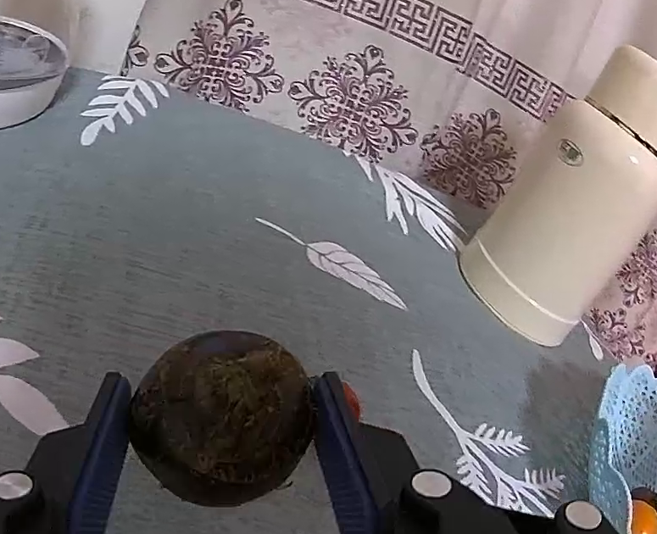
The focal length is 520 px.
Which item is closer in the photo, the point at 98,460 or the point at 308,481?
the point at 98,460

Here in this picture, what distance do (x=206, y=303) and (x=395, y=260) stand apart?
17.9 cm

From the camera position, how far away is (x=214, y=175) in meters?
0.363

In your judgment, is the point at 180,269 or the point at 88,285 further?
the point at 180,269

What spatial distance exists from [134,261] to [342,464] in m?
0.193

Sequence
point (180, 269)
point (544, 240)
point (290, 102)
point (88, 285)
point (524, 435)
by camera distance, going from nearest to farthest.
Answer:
point (88, 285) < point (180, 269) < point (524, 435) < point (544, 240) < point (290, 102)

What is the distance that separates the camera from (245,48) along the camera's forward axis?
500 millimetres

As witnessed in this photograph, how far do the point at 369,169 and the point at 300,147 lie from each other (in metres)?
0.073

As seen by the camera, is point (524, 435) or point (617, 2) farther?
point (617, 2)

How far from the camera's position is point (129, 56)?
44.6cm

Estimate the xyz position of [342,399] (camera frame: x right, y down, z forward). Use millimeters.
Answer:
(4, 28, 110)

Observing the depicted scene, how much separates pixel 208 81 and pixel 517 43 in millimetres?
369

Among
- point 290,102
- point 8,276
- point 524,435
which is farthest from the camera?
point 290,102

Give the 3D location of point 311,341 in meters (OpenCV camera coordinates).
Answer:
(-0.008, 0.039, 0.272)

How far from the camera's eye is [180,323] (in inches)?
9.30

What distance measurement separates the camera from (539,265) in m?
0.396

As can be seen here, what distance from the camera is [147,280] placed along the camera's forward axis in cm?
24.8

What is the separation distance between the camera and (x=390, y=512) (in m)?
0.078

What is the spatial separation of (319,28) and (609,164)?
31.8 cm

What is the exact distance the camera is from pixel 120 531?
14.9 centimetres

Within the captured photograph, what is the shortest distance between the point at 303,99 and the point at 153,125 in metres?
0.209

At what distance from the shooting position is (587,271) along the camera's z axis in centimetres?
39.2

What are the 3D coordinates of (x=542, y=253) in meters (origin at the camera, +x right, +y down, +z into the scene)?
(0.173, -0.010, 0.393)
